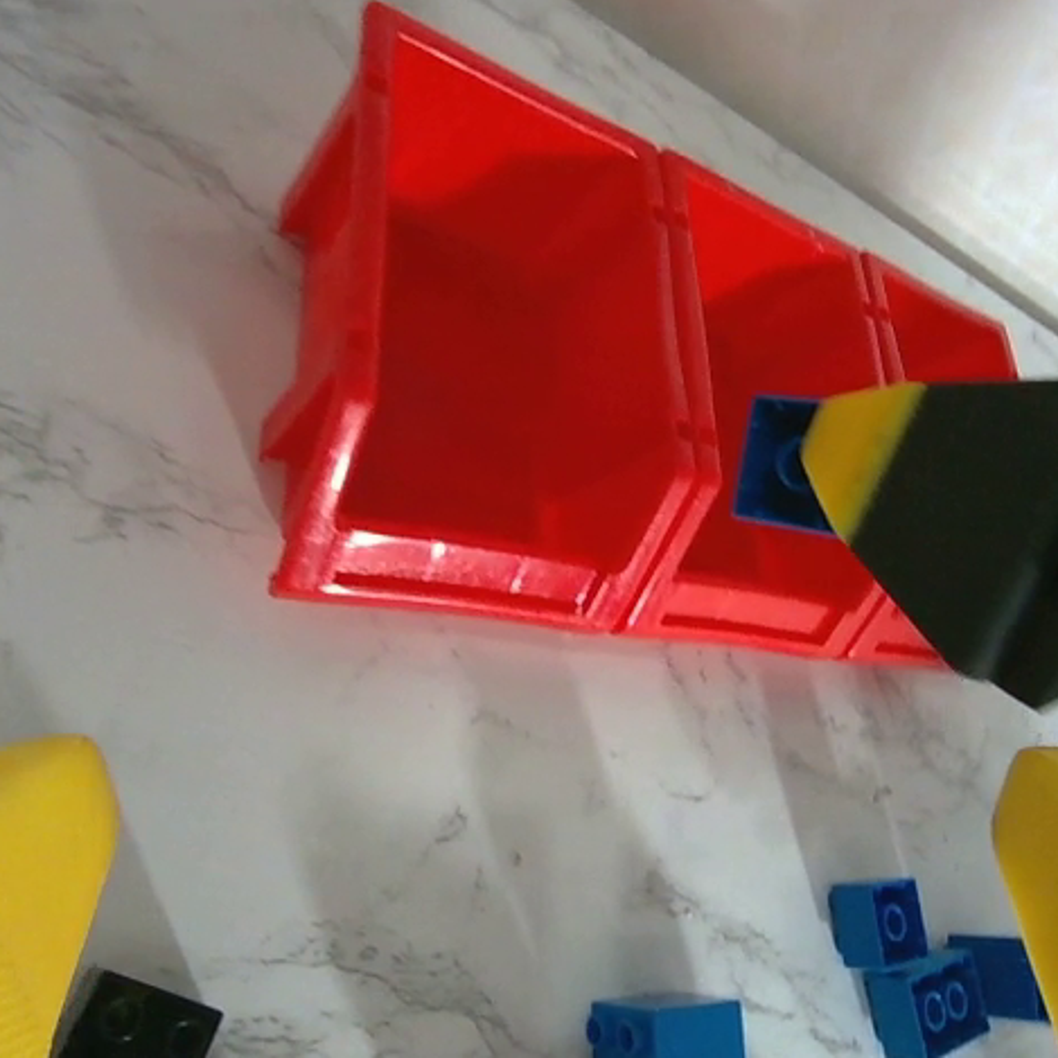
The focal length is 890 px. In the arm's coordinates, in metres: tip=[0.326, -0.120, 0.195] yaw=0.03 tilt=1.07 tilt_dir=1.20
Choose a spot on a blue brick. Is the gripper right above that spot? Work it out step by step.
Blue brick: at (926, 1002)
Going straight down, the gripper lands at: (153, 855)
Offset right in the image ≈ 0.295 m
Offset up in the image ≈ -0.044 m
Image right, in the arm's axes = (cos(yaw), sin(yaw)) = (cos(0.03), sin(0.03)) = (1.000, 0.030)
Image up, in the arm's axes = (-sin(yaw), cos(yaw)) = (-0.030, 1.000)
Move = offset right × image right + offset up × image up = 0.295 × (1.000, 0.030) + (-0.044) × (-0.030, 1.000) = (0.296, -0.035) m
Goal = tip + move = (0.326, -0.120) + (0.296, -0.035) = (0.622, -0.155) m
Length of the move = √(0.296² + (-0.035)²) = 0.298 m
Lined up (within 0.02 m)? 0.298 ≥ 0.02, so no
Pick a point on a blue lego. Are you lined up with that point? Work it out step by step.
Blue lego: at (650, 1025)
Going straight down, the gripper lands at: (153, 855)
Offset right in the image ≈ 0.145 m
Offset up in the image ≈ -0.043 m
Image right, in the arm's axes = (cos(yaw), sin(yaw)) = (cos(0.03), sin(0.03)) = (1.000, 0.030)
Image up, in the arm's axes = (-sin(yaw), cos(yaw)) = (-0.030, 1.000)
Move = offset right × image right + offset up × image up = 0.145 × (1.000, 0.030) + (-0.043) × (-0.030, 1.000) = (0.146, -0.039) m
Goal = tip + move = (0.326, -0.120) + (0.146, -0.039) = (0.472, -0.159) m
Length of the move = √(0.146² + (-0.039)²) = 0.151 m
Lined up (within 0.02 m)? 0.151 ≥ 0.02, so no
